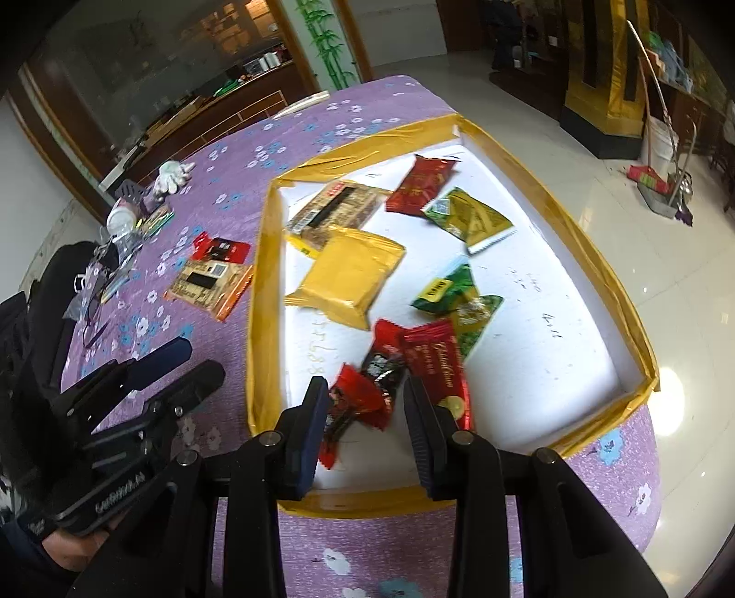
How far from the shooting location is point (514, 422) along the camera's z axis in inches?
5.45

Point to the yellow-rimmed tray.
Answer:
[611, 276]

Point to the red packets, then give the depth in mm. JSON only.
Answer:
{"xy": [391, 364], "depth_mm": 168}

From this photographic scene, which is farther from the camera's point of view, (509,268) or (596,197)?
(596,197)

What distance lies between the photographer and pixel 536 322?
0.16 m

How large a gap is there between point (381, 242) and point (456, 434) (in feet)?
0.53

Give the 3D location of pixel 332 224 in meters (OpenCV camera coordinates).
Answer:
(-0.029, -0.074, 0.236)

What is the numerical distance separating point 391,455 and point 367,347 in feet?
0.24

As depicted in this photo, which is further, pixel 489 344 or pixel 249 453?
pixel 489 344

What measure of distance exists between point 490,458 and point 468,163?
0.28 metres

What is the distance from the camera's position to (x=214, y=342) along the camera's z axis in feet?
0.81

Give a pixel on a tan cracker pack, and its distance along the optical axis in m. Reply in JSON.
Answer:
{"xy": [338, 209], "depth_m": 0.250}

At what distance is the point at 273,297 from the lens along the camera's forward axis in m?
0.23

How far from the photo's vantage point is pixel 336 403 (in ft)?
0.54

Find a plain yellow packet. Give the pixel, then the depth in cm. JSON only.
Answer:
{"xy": [349, 276], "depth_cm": 19.5}

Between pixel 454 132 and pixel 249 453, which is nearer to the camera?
pixel 249 453

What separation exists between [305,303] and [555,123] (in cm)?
241.6

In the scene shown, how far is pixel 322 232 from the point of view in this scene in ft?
0.79

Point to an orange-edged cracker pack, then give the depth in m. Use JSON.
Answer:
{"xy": [212, 288], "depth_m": 0.256}

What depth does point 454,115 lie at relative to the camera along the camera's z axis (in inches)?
9.72

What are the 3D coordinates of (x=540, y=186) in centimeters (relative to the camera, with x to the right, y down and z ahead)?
(12.9, -9.1, 16.5)

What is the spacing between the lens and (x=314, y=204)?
0.883 feet
